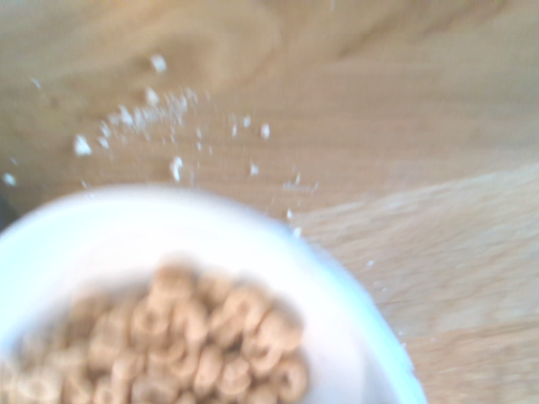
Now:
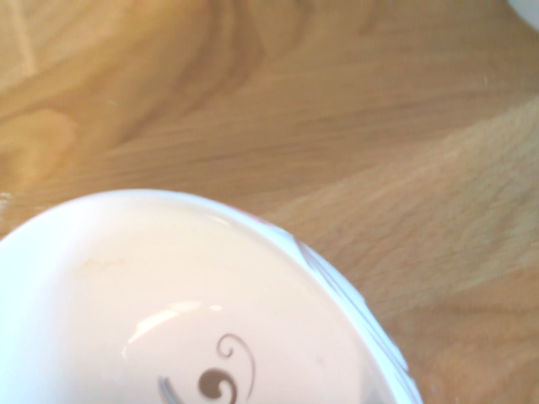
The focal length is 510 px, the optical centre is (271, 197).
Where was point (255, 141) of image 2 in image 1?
[506, 80]
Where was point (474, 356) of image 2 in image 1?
out of view
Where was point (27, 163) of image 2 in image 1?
[218, 59]
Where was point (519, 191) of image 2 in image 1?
out of view
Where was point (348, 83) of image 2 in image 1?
out of view
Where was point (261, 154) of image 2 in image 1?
[513, 97]
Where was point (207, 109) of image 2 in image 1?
[450, 32]
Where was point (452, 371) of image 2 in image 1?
out of view
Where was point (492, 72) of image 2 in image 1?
out of view
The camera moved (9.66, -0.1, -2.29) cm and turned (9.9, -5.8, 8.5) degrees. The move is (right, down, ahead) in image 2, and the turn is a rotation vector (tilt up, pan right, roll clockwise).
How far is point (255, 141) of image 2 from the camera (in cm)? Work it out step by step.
Match in image 1: (506, 80)
Lens distortion: small
With the camera's turn undone = (506, 80) rotated by (-9.9, 5.8, -8.5) degrees = (549, 129)
Parallax in x = 549 - 255 = 294 px
Pixels from centre = 549 - 271 = 278 px
Depth = (focal length × move right - pixels from centre × move ahead) / parallax = (510 × 9.66 - 278 × (-2.29)) / 294 = (4926.6 - (-636.62)) / 294 = 5563.22 / 294 = 18.9 cm
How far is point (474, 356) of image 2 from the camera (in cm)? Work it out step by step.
Match in image 1: out of view, so can't triangulate
Depth ≈ 15.7 cm
